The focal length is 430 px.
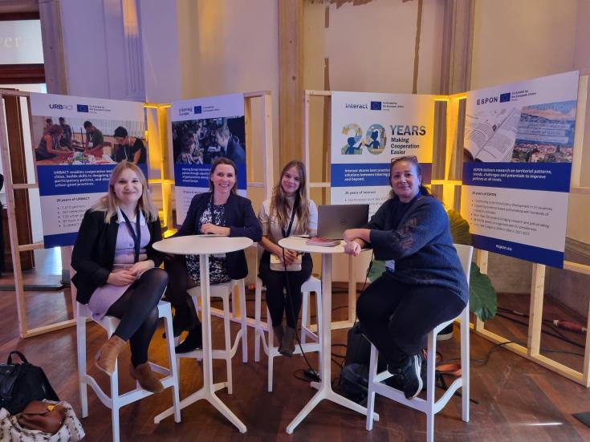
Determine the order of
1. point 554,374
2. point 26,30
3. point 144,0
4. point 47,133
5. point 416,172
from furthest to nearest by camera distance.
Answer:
point 26,30 → point 144,0 → point 47,133 → point 554,374 → point 416,172

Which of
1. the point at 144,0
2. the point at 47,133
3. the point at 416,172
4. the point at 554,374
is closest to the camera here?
the point at 416,172

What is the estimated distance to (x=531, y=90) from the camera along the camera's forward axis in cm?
264

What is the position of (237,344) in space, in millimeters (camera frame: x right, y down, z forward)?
(-356, 761, 2670)

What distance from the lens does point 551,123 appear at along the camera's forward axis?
2.54 m

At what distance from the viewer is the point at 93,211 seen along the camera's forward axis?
2.18 meters

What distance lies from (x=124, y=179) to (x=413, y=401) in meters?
1.78

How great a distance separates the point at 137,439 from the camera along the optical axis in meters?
2.05

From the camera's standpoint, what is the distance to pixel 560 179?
250 centimetres

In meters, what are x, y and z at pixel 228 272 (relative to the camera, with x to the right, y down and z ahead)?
(-0.40, 0.31, 2.58)

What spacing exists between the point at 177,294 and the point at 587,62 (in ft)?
12.0

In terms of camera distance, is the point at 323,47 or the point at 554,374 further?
the point at 323,47

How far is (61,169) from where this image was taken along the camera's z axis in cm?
321

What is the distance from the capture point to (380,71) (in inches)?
162

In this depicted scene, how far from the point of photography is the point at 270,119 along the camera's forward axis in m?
3.05

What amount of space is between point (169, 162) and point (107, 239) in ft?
6.96

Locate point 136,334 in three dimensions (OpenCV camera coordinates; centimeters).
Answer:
(-76, 54, 208)

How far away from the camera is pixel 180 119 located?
3.48 meters

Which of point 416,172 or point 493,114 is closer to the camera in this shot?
point 416,172

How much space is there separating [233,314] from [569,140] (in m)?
2.61

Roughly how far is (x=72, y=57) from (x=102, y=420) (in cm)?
358

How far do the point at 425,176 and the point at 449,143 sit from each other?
0.33 metres
